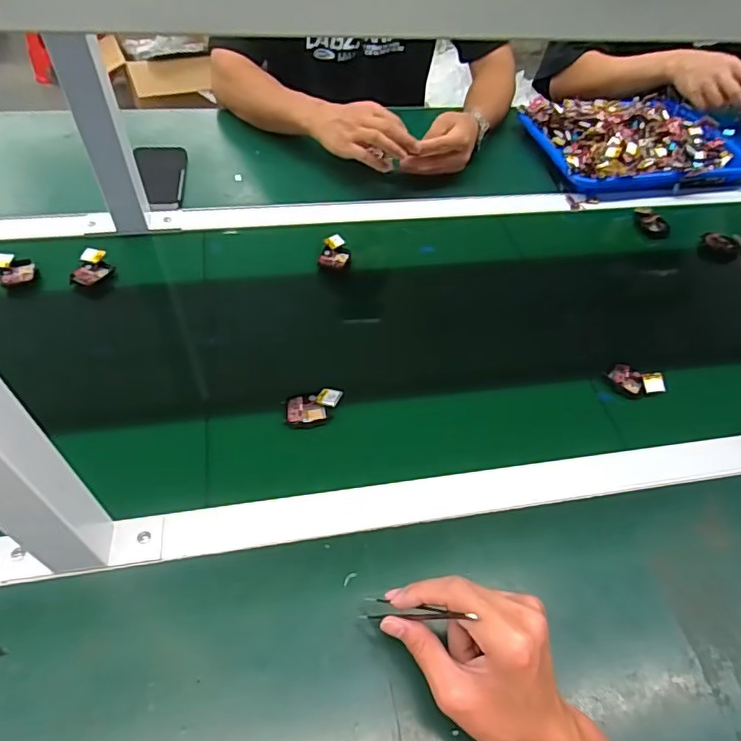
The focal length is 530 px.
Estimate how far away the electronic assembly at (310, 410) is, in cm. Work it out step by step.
Edges: (284, 411), (343, 395)
Actual span ≈ 6.0 cm
Span in pixels = sqrt((343 - 284)^2 + (411 - 395)^2) = 61 px
Distance from the camera = focal length * actual span / span in pixels = 530 * 6.0 / 61 = 52.1 cm
